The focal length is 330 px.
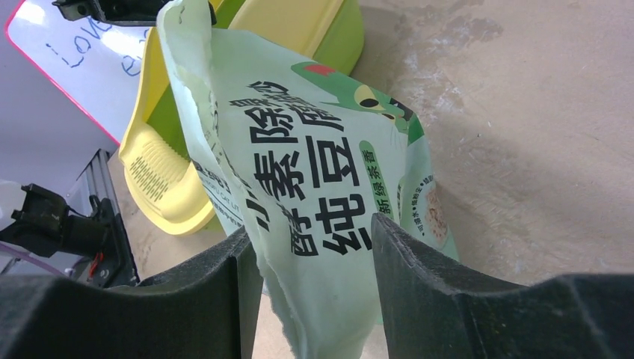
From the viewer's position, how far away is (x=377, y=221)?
13.4 centimetres

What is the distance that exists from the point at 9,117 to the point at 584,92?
924 mm

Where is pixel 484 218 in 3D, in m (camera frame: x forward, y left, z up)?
(0.257, -0.128, -0.026)

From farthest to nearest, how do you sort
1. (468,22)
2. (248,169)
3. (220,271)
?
(468,22)
(248,169)
(220,271)

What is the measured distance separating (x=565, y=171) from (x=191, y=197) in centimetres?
31.6

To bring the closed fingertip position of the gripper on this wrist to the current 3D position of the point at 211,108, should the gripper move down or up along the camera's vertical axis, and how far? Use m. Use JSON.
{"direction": "up", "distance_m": 0.045}

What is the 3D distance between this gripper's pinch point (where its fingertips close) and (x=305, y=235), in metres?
0.013

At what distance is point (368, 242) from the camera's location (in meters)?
0.153

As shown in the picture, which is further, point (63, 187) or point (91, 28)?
point (63, 187)

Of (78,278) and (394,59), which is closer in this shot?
(394,59)

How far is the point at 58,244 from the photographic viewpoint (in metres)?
0.502

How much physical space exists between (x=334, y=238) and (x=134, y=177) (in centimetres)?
36.0

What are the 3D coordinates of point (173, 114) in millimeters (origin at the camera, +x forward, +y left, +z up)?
(503, 233, 110)

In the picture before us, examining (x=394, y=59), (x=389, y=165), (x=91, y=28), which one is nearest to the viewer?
(x=389, y=165)

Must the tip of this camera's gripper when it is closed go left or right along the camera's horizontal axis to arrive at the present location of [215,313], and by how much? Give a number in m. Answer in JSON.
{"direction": "left", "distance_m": 0.024}

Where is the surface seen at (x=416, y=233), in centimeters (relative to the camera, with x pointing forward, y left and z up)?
(20.7, -6.0, -3.1)

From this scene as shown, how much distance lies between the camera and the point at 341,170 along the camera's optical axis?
164mm

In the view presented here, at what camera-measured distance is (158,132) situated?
48.8 centimetres

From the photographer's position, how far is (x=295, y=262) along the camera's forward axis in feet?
0.429

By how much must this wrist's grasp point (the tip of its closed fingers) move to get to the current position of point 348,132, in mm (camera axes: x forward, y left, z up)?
(29, -16, 44)

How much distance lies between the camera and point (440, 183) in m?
0.287

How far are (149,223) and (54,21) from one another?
0.385 m

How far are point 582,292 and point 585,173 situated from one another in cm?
25.5

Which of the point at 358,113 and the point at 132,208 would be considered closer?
the point at 358,113

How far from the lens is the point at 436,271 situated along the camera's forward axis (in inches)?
3.15

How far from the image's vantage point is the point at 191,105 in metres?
0.126

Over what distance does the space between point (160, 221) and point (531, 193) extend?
0.352m
